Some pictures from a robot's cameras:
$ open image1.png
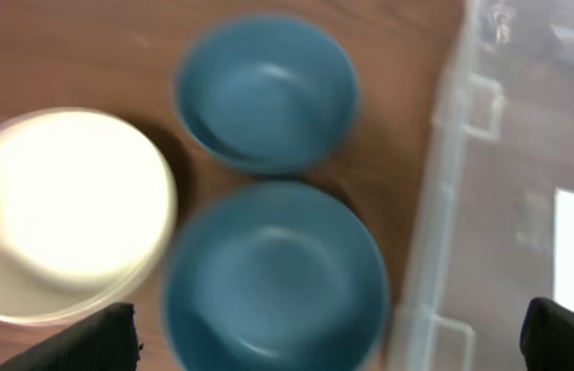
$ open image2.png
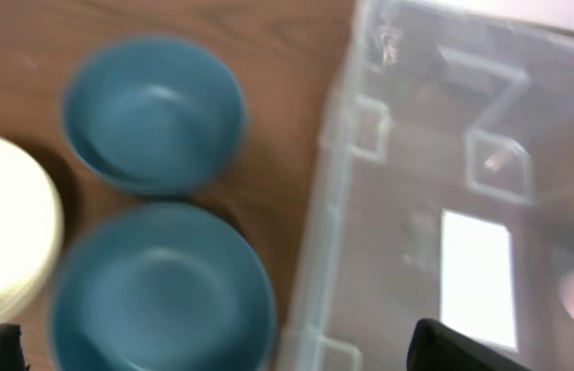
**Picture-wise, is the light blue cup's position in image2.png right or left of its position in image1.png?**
Left

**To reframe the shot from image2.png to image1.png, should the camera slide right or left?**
Left

